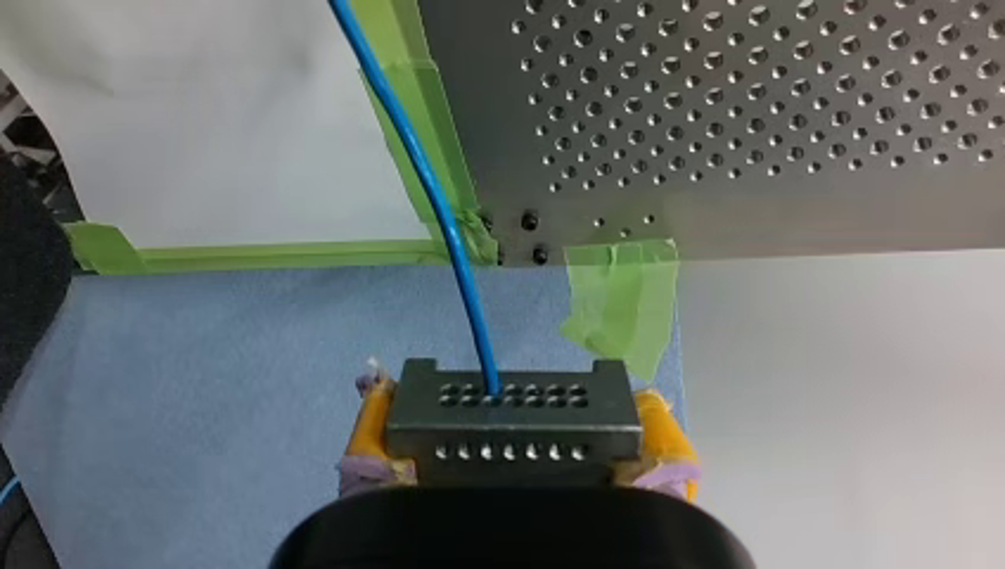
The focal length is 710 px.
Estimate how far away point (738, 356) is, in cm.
66.7
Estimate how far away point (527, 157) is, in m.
0.407
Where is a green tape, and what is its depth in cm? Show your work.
Pixel: (622, 276)
Endpoints: (571, 306), (673, 312)
Size in pixels = √((673 - 571)² + (312 - 306)²) = 102 px
Physical size ≈ 6.9 cm
Depth = focal length × physical size / size in pixels = 710 × 6.9 / 102 = 48.0 cm
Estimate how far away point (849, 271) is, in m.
0.611
